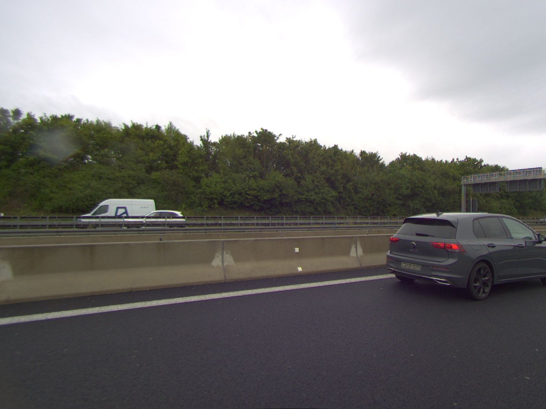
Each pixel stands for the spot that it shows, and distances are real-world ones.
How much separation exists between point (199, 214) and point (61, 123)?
27826 millimetres

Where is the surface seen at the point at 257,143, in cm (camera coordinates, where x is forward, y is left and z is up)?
(5656, 246, 985)

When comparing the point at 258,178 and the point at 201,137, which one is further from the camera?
the point at 201,137

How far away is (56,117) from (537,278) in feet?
161

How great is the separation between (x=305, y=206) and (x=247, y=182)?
32.0 ft

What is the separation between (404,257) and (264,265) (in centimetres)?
308

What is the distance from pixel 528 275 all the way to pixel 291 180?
4233 centimetres

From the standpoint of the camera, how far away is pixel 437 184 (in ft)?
214

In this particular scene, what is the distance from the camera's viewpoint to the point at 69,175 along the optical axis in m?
39.0

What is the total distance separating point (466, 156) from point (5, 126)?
3270 inches

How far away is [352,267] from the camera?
559cm

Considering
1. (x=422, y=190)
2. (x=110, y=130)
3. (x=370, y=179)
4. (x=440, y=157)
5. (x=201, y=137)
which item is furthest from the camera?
(x=440, y=157)

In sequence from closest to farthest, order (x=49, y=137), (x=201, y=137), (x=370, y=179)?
(x=49, y=137) → (x=201, y=137) → (x=370, y=179)

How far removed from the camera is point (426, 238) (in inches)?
201

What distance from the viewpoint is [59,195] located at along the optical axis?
3727 centimetres

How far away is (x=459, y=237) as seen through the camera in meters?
5.39

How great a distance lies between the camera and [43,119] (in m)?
42.0

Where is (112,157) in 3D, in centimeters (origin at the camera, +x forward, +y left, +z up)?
(4338, 1997, 562)

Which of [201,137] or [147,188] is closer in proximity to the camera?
[147,188]

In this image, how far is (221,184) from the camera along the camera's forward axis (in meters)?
45.0

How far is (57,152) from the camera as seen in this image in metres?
40.3

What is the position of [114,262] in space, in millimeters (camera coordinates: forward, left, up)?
(6015, 2750, -970)

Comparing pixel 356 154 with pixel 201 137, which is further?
pixel 356 154
